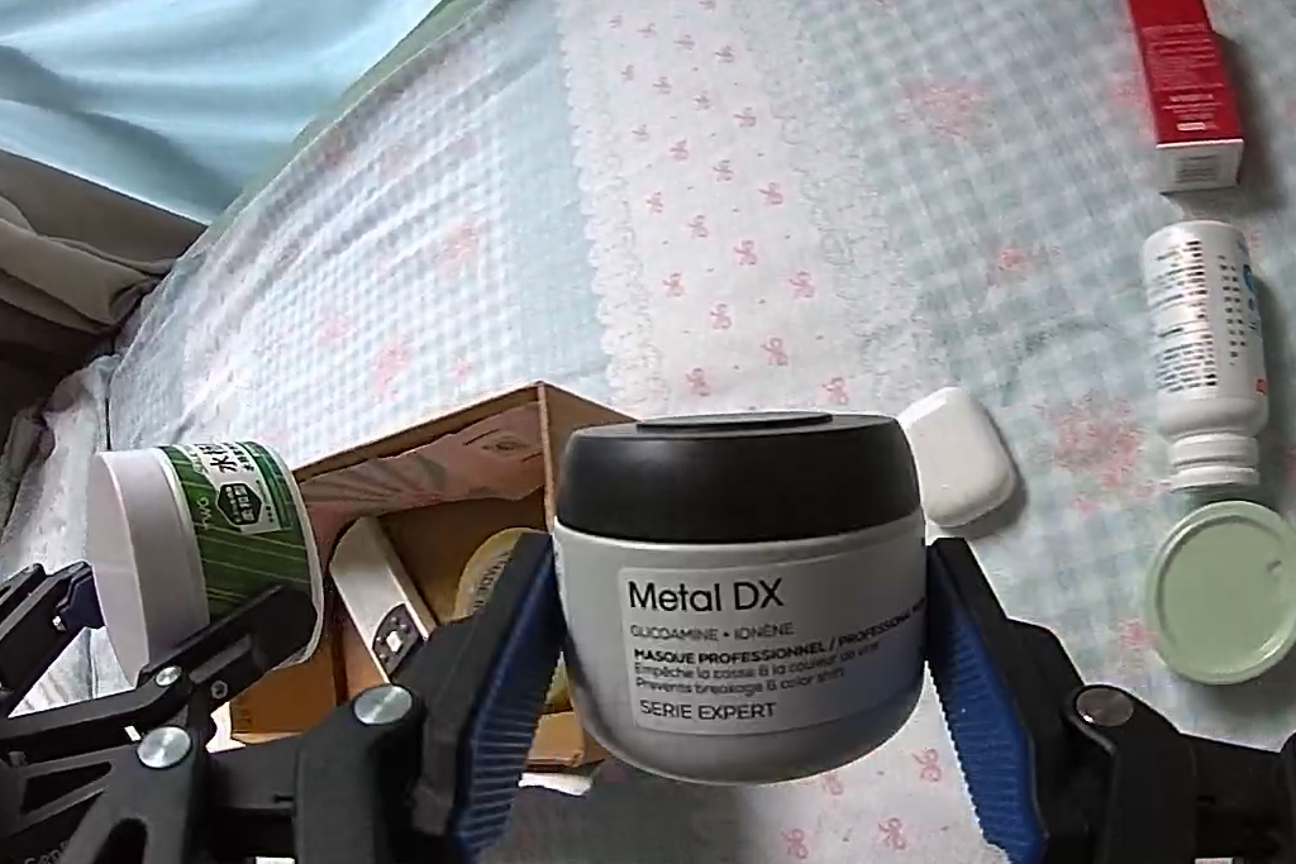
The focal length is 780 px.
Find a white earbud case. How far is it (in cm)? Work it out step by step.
Pixel: (959, 462)
Edge pixels: (925, 397), (986, 519)
Span in pixels = √((986 − 925)² + (519 − 397)²) = 136 px
True span ≈ 6.2 cm
Depth = focal length × true span / span in pixels = 780 × 6.2 / 136 = 35.6 cm
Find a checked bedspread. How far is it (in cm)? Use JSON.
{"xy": [865, 63], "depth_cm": 43.3}
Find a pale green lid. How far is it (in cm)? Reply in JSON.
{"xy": [1228, 588], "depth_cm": 24.0}
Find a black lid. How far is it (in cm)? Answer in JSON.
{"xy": [739, 486], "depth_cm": 9.0}
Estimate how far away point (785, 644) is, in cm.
8.8
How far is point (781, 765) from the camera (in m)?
0.089
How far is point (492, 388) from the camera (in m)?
0.496
